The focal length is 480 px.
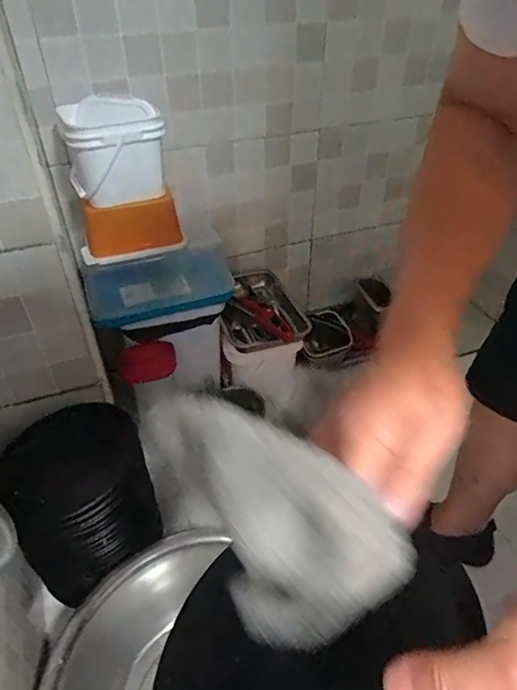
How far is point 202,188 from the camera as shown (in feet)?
3.715

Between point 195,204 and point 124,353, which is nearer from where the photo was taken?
point 124,353

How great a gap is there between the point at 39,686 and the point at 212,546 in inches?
12.47

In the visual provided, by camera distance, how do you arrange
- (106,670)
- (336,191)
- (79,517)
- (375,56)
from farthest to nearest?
1. (336,191)
2. (375,56)
3. (79,517)
4. (106,670)

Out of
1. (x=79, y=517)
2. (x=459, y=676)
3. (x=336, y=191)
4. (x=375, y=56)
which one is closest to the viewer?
(x=459, y=676)

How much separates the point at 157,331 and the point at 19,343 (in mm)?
285

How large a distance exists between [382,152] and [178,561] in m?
1.090

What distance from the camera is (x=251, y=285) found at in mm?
1302

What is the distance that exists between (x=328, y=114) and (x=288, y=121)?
101mm

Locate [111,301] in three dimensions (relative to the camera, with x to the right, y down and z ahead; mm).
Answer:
(-300, -88, 970)

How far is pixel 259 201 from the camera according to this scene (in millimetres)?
1206

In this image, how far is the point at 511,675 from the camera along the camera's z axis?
20.6cm

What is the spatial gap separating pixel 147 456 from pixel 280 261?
65.1 cm

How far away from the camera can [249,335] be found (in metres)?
1.131

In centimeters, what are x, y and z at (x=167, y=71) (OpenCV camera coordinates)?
(-17.8, -53.3, 92.5)

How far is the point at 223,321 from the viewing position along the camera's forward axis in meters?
1.098

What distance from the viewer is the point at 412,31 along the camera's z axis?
3.568 feet

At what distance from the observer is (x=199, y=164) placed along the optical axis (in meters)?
1.093

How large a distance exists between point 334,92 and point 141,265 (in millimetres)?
607

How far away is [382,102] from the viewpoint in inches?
45.82

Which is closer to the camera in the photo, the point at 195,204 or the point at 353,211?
the point at 195,204

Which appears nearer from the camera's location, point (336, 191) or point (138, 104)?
point (138, 104)

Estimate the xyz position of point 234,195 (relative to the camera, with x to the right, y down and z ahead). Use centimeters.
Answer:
(-5.9, -37.0, 117.7)
